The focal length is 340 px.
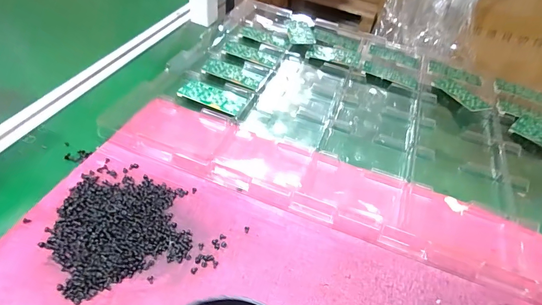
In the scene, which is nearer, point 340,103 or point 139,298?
point 139,298

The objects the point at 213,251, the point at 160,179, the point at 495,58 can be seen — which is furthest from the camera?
the point at 495,58

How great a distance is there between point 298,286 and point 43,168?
12.45 inches

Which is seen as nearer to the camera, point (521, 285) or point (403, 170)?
point (521, 285)

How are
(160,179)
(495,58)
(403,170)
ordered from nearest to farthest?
(160,179) → (403,170) → (495,58)

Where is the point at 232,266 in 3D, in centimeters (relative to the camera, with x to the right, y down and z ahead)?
(-3.7, 11.0, 32.7)

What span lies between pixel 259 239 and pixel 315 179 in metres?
0.102

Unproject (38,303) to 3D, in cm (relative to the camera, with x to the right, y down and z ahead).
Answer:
(-19.8, 12.9, 28.7)

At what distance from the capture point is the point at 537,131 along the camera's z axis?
0.500m

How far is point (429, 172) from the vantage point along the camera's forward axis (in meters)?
0.436

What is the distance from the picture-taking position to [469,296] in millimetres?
328

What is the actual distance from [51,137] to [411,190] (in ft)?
1.457

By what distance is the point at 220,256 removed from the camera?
1.088 ft

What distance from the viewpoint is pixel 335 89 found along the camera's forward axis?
1.784ft

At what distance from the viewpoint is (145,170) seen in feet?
1.292

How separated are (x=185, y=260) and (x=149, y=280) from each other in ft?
0.118

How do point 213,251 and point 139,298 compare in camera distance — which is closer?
point 139,298

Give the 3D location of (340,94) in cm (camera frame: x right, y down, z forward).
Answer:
(11.1, -9.3, 53.8)

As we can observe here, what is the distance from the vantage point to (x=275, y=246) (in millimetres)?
345

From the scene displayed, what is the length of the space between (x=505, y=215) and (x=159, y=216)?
391 millimetres

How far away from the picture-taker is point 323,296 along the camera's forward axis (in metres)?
0.315

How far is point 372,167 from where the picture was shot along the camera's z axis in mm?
432

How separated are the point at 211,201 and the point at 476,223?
305 mm
